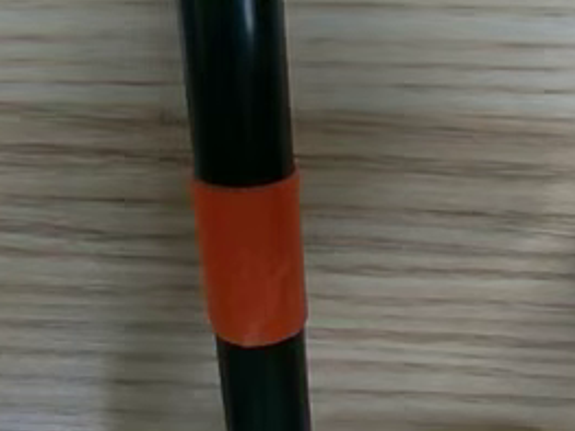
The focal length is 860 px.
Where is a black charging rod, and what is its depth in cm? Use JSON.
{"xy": [228, 7], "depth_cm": 9.1}
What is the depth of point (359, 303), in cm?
14.5
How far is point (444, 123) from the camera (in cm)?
12.8
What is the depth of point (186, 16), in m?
0.093
